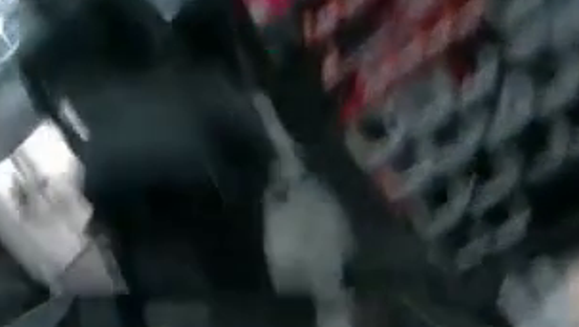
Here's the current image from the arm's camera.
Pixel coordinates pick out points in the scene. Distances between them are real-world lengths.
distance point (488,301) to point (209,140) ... 445 millimeters
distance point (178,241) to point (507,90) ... 1983 millimeters
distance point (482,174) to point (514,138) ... 145 millimeters
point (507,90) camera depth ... 2059 millimeters
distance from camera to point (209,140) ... 187 millimeters
